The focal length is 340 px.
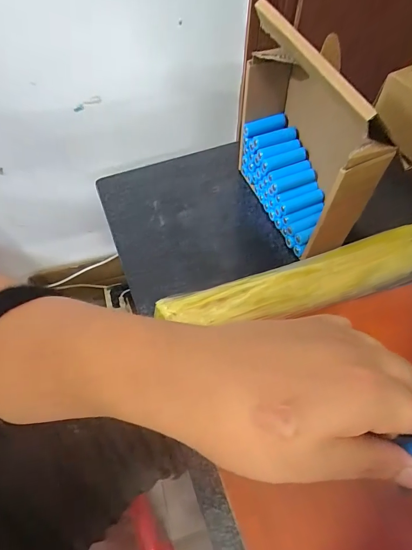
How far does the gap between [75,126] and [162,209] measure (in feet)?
1.152

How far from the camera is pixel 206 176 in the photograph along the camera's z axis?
1.436 feet

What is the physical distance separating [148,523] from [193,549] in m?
0.191

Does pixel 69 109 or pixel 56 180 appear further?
pixel 56 180

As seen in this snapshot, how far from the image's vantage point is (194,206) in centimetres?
41.2

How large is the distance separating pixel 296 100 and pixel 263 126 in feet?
0.140

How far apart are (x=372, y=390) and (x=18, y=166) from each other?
72.2 cm

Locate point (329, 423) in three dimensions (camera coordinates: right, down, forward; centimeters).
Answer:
(5.1, 6.1, 13.3)

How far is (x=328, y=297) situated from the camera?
0.225m

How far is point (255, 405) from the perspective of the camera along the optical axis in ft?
0.443

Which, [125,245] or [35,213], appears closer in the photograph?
[125,245]

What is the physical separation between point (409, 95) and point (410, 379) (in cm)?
42.5

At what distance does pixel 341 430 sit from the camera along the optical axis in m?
0.136

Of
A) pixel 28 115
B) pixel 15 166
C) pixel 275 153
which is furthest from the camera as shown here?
pixel 15 166

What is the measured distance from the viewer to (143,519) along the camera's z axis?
69.6cm

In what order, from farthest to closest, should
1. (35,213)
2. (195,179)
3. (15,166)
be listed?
(35,213) → (15,166) → (195,179)

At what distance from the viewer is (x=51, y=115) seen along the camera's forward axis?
58.8 centimetres

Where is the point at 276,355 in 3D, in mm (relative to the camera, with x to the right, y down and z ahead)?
(31, 36, 146)

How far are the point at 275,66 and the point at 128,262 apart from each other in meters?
0.248

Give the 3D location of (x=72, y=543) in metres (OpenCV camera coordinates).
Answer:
(-0.147, 0.295, 0.356)

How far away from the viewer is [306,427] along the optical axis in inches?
5.22

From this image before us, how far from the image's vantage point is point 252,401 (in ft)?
0.446

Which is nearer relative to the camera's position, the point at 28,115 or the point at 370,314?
the point at 370,314
